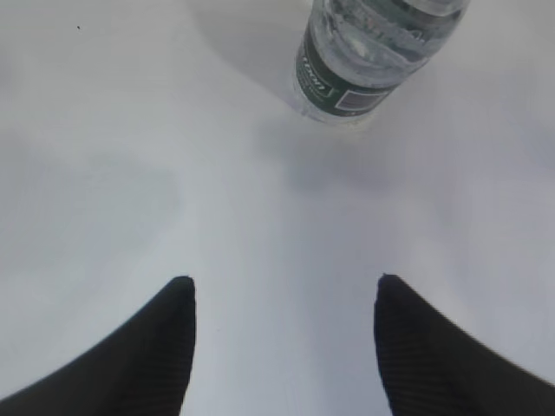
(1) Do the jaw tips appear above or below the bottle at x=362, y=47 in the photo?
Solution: below
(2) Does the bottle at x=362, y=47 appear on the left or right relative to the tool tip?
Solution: right
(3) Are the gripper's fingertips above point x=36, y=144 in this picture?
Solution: no
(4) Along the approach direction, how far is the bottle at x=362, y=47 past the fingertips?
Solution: 77 millimeters
